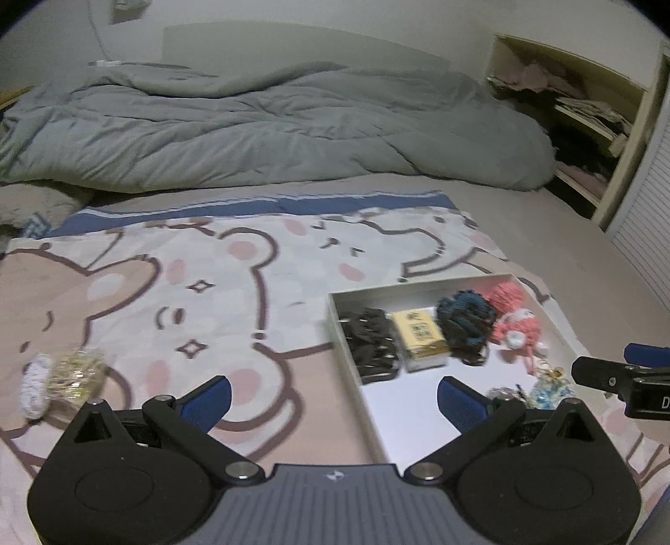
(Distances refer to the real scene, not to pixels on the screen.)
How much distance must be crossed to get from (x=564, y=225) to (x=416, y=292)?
2.581 ft

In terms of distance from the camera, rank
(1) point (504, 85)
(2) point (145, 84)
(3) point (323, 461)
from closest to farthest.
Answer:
(3) point (323, 461), (2) point (145, 84), (1) point (504, 85)

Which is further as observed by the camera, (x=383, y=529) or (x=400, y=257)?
(x=400, y=257)

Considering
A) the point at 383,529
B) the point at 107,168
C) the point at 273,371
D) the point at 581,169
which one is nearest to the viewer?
the point at 383,529

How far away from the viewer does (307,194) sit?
65.0 centimetres

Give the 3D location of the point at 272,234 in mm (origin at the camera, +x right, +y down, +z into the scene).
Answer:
(-102, -116, 497)

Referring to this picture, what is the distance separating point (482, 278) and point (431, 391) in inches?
8.02

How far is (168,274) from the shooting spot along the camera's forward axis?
40.5 centimetres

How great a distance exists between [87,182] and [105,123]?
5.82 inches

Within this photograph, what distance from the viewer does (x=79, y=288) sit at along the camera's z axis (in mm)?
360

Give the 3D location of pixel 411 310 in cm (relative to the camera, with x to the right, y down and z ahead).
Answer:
(10.6, 0.7, 42.5)

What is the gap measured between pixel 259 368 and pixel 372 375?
0.413ft

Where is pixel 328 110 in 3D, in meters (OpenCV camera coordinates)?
(-0.018, -0.536, 0.741)

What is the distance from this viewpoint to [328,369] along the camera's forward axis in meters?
0.349

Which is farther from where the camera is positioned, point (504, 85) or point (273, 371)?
point (504, 85)

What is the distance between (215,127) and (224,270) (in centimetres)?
44.6

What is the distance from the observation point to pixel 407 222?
58.8 centimetres

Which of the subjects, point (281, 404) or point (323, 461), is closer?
point (323, 461)

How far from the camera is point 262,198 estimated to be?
0.603 metres

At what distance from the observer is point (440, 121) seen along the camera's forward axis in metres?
0.885

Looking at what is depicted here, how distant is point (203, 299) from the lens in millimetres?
386

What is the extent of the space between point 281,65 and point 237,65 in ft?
0.580

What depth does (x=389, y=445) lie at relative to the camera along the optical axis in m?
0.291
